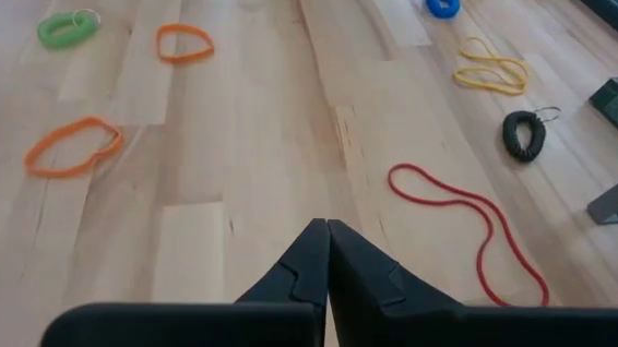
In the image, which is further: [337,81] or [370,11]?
[370,11]

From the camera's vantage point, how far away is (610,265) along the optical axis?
24.1 cm

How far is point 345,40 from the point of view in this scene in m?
0.377

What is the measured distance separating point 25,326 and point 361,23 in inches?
15.61

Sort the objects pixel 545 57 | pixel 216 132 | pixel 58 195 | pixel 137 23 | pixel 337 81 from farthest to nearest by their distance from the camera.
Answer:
pixel 545 57, pixel 137 23, pixel 337 81, pixel 216 132, pixel 58 195

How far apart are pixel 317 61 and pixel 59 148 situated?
23.5 centimetres

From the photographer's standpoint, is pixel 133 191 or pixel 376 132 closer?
pixel 133 191

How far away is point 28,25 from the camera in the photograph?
1.132ft

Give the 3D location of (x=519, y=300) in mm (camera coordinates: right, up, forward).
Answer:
(129, -78, 219)

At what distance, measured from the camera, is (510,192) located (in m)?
0.271

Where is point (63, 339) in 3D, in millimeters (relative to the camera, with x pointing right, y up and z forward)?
(-25, -17, 35)

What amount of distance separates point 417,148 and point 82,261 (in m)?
0.251

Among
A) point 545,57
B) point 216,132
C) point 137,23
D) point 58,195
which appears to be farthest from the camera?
point 545,57

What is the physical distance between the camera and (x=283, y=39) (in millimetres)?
367

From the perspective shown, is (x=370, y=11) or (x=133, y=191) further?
(x=370, y=11)

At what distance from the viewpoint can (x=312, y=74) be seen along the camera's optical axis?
13.24 inches

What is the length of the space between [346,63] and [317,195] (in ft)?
0.533

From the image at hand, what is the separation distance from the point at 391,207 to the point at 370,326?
195 millimetres

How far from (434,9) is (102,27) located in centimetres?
37.5

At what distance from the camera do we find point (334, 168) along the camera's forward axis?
270mm

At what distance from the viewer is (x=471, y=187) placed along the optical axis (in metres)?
0.271

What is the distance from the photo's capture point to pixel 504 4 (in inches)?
18.11

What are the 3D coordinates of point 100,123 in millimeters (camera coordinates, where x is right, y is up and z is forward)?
(-166, 40, 275)
